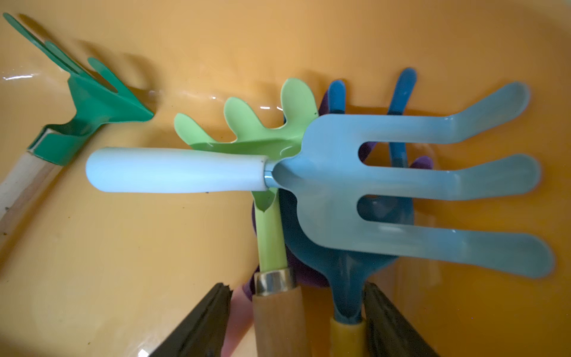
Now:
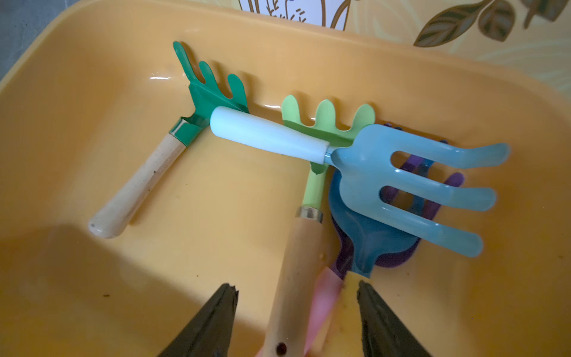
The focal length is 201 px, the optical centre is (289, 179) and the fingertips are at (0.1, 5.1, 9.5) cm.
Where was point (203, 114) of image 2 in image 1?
[88, 117]
